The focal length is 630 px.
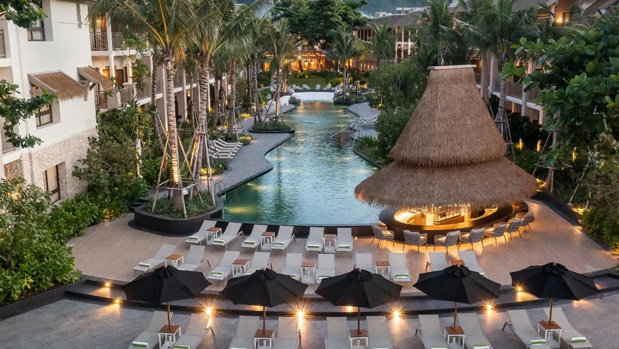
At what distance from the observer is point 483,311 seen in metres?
14.7

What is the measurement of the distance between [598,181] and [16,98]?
16.1m

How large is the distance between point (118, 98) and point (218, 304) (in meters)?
17.7

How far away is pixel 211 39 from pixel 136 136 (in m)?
5.96

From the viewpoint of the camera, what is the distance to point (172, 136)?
22.0 metres

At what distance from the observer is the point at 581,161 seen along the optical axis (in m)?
23.2

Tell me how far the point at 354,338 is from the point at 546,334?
3.99 metres

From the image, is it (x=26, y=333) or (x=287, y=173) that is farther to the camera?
(x=287, y=173)

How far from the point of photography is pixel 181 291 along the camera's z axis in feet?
42.0

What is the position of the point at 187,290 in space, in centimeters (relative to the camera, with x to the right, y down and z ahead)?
(-248, 236, 1284)

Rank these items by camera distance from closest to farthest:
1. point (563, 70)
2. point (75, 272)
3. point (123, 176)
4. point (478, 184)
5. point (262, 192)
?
point (563, 70) → point (75, 272) → point (478, 184) → point (123, 176) → point (262, 192)

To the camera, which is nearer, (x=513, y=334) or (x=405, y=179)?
(x=513, y=334)

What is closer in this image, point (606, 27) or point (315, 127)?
point (606, 27)

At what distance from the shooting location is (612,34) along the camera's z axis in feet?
25.7

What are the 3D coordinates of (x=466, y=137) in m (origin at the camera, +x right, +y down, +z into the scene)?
(5.10, -1.21, 20.23)

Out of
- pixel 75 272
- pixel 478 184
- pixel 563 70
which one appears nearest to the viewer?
pixel 563 70

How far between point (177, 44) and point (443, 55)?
62.4ft

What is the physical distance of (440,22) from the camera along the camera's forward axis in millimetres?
36196

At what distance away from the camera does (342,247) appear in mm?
18618

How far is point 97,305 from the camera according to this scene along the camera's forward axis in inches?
611

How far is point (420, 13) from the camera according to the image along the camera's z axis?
166ft

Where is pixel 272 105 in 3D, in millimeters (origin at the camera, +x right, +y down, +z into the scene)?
(-3262, -6074, 55326)

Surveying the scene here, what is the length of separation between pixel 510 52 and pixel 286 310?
19216 millimetres
